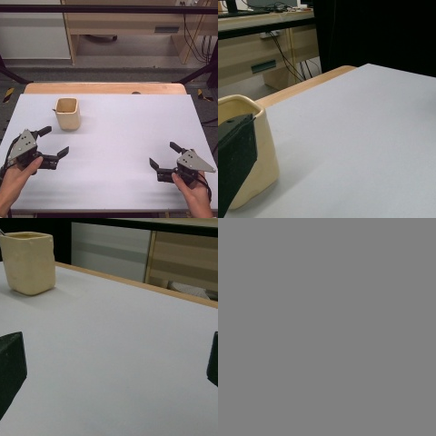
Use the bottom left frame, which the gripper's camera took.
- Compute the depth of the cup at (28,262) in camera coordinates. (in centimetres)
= 36.0
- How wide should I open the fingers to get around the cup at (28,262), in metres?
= 0.094
